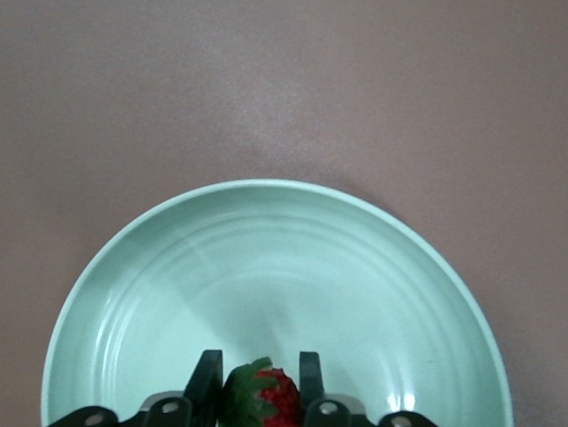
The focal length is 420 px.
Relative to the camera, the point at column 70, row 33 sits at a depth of 22.4 cm.
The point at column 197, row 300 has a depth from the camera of 20.0 cm.
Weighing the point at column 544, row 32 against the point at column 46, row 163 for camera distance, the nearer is the point at column 544, row 32.
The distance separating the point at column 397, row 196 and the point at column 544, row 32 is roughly 9.9 cm.
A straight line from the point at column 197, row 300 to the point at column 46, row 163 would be 10.9 cm long.
